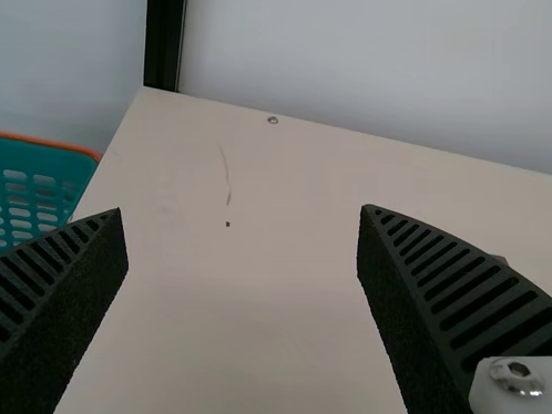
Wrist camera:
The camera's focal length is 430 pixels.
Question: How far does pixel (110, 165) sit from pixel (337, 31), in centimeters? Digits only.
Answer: 32.1

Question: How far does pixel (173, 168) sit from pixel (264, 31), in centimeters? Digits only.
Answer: 22.6

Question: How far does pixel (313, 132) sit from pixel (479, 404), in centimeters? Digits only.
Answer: 50.1

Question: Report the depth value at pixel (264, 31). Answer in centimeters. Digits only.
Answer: 53.8

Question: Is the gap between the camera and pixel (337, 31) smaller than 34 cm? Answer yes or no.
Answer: No

